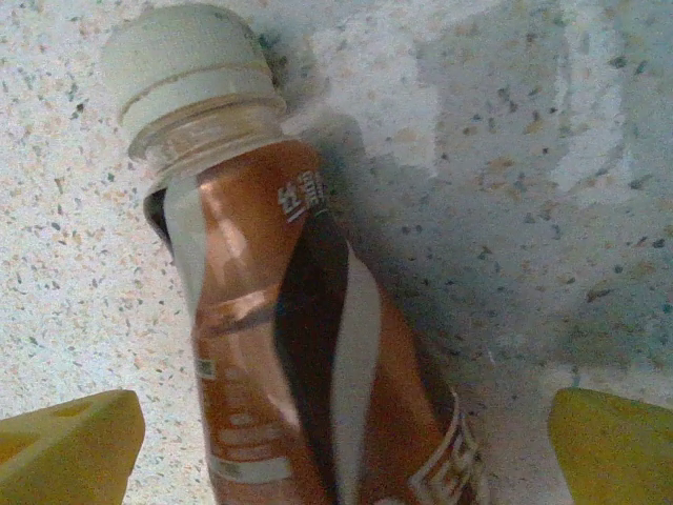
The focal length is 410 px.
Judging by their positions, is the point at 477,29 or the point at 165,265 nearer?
the point at 477,29

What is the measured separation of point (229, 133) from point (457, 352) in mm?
79

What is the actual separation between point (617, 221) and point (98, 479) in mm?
117

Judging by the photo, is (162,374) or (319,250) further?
(162,374)

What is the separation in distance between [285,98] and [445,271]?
57 millimetres

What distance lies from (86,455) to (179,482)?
0.376 feet

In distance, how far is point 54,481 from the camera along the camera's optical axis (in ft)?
0.22

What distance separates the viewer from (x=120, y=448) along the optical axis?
85 mm

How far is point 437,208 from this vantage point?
0.10 metres

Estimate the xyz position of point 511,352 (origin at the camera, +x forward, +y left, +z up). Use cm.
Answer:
(10.5, -4.4, -2.5)

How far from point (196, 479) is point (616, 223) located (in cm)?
17.2

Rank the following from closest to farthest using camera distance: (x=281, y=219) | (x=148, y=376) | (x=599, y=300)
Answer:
(x=281, y=219) < (x=599, y=300) < (x=148, y=376)

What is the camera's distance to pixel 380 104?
0.300 ft

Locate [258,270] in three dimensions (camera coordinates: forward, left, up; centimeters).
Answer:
(7.1, 1.4, -0.2)

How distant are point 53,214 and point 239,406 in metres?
0.10

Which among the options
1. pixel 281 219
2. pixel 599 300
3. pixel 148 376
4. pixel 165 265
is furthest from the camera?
pixel 148 376

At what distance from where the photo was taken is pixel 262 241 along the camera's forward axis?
0.07 meters

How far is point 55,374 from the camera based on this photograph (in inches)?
6.61

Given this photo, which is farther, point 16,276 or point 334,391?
point 16,276

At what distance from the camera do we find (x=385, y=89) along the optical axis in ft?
0.29

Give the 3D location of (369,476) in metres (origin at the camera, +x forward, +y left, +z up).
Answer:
(0.074, -0.006, -0.040)

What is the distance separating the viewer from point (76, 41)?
4.24 inches

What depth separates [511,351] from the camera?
0.10 meters
